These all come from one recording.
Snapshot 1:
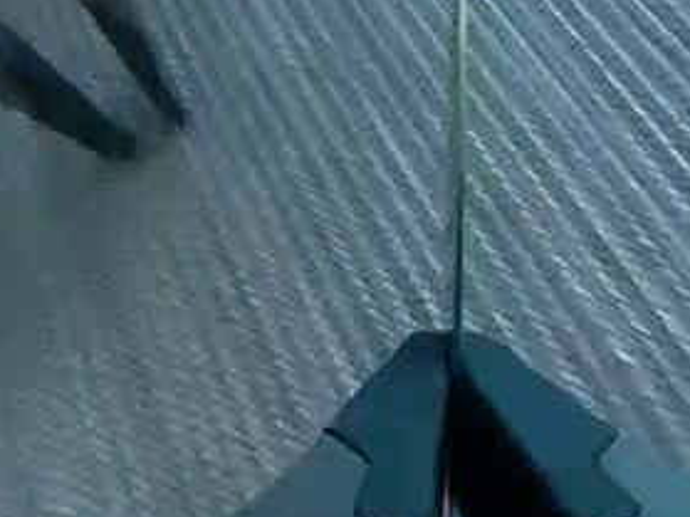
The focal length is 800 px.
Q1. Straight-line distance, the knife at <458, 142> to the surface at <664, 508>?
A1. 196 millimetres

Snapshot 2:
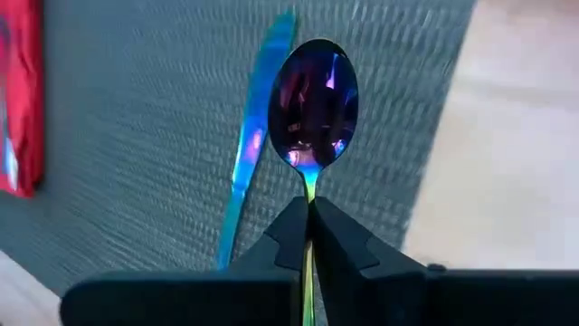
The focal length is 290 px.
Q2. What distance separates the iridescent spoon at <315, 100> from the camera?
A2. 102 millimetres

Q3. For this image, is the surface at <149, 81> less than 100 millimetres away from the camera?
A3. no

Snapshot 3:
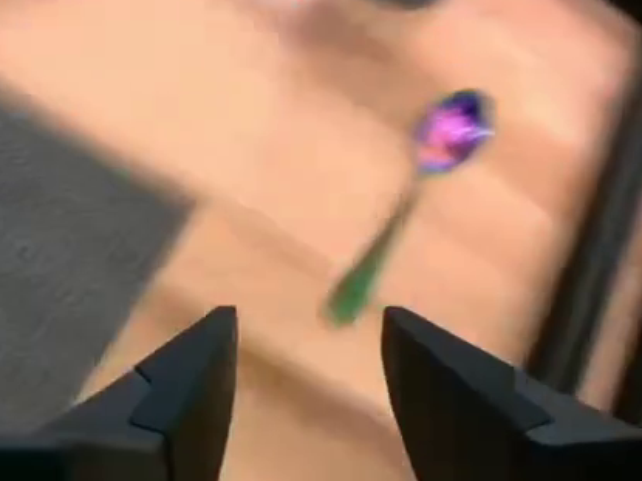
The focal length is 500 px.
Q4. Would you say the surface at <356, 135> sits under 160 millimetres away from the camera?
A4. no

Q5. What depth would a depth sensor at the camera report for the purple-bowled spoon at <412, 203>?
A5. 268 millimetres

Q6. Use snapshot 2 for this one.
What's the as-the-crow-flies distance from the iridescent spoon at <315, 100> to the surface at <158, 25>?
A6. 191 millimetres

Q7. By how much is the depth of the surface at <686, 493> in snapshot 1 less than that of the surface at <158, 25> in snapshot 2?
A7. 166 millimetres

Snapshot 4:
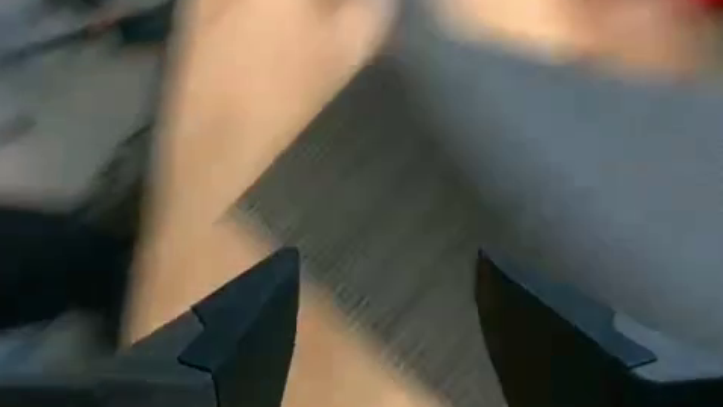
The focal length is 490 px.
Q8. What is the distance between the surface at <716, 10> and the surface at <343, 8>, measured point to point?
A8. 315 millimetres

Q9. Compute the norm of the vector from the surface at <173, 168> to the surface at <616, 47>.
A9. 403 millimetres

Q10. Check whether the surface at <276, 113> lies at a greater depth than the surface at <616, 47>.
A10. yes

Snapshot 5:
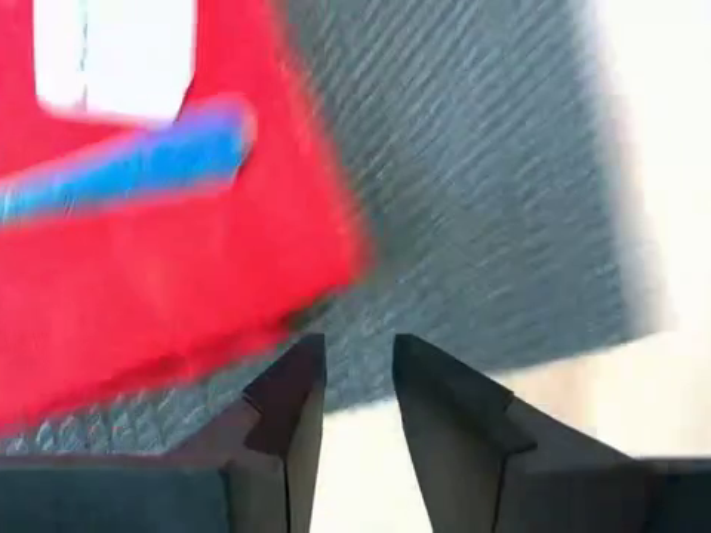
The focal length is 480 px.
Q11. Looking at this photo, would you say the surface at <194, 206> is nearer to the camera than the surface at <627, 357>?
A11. yes

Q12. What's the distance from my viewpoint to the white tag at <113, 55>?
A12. 126 millimetres

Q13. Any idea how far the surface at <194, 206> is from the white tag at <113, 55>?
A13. 47 millimetres

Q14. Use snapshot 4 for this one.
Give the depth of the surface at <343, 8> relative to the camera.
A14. 491 millimetres

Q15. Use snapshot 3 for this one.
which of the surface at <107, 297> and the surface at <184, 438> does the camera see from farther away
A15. the surface at <107, 297>

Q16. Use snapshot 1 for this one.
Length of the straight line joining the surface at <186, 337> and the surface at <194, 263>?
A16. 25 millimetres

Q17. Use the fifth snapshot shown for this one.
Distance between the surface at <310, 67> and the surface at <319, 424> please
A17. 102 millimetres

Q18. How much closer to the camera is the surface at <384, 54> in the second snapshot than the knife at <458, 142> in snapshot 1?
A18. 90 millimetres

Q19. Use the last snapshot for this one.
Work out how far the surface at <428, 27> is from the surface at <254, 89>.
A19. 58 millimetres

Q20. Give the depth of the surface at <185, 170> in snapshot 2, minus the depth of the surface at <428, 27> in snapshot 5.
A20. 79 millimetres

